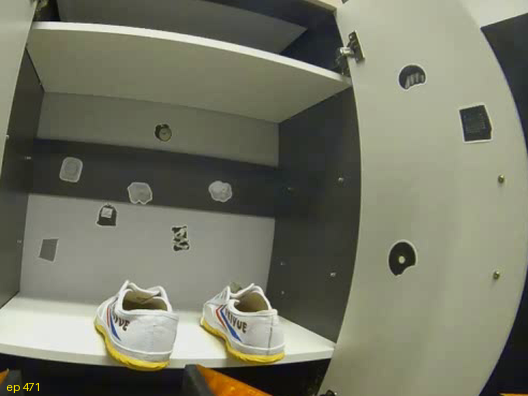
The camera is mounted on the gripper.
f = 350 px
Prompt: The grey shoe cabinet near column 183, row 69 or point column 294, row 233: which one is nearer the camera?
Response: I'd say the grey shoe cabinet near column 183, row 69.

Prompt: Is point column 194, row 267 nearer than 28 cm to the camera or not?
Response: Nope

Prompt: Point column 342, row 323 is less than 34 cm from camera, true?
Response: Nope

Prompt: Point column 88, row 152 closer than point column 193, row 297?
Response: Yep

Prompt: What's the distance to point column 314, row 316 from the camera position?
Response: It's about 54 cm away.

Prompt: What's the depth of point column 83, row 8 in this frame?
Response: The depth is 50 cm.

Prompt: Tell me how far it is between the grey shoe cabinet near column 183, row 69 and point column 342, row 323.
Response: Approximately 48 cm.

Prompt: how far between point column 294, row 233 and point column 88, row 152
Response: Straight line: 42 cm.

